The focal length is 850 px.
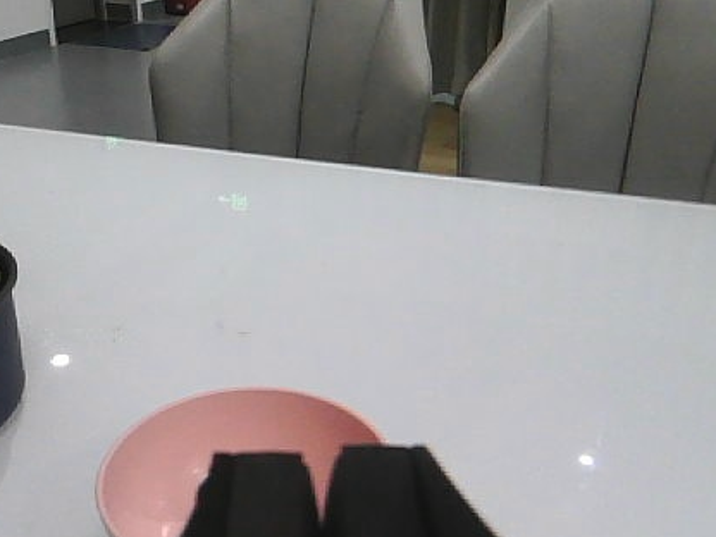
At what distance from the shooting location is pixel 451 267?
0.730m

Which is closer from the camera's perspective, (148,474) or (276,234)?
(148,474)

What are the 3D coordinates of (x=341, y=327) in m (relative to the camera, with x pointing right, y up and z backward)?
(-0.012, -0.044, -0.630)

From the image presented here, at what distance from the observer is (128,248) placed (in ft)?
2.446

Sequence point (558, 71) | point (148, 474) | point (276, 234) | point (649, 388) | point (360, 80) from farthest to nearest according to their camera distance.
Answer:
point (360, 80), point (558, 71), point (276, 234), point (649, 388), point (148, 474)

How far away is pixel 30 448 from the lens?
1.582 ft

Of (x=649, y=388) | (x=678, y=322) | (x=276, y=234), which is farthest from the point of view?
(x=276, y=234)

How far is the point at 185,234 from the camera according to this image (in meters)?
0.778

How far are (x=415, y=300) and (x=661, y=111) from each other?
0.763 m

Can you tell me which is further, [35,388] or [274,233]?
[274,233]

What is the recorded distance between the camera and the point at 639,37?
1.287 meters

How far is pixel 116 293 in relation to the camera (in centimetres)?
66.4

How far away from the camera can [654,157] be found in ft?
4.231

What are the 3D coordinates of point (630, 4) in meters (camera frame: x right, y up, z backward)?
(0.397, 0.386, -1.287)

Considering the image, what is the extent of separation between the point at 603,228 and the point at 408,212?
0.601 ft

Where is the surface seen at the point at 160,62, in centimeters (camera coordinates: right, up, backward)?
(-32.5, 33.9, -138.7)

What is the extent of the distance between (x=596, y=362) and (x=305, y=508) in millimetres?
534

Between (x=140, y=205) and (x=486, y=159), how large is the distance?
1.964 ft

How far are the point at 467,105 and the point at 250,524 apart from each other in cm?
120.1

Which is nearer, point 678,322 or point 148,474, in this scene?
point 148,474

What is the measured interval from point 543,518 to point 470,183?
20.70 inches

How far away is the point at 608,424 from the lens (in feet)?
1.748

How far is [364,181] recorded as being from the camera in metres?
0.924
